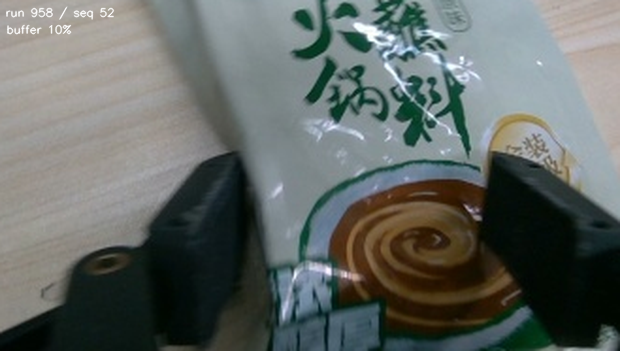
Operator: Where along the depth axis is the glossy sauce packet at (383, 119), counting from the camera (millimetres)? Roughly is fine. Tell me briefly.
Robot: About 110mm.
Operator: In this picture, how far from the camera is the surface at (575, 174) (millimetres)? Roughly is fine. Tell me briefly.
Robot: 114mm.
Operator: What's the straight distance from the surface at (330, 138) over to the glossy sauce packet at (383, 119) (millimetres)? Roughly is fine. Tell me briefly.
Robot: roughly 17mm
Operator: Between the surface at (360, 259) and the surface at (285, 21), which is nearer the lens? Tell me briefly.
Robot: The surface at (360, 259) is the nearer one.
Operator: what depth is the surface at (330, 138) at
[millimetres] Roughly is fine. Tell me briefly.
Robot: It's about 105mm away.
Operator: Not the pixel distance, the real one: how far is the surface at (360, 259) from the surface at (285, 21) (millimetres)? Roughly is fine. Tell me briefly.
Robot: Roughly 72mm.
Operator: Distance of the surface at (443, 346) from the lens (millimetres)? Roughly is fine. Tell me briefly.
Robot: 90mm from the camera.
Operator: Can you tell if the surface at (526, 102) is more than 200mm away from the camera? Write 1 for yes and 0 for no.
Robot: 0
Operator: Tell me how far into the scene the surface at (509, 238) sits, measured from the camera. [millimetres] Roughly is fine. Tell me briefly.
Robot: 80mm.
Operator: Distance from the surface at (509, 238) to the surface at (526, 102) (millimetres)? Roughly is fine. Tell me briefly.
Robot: The distance is about 59mm.
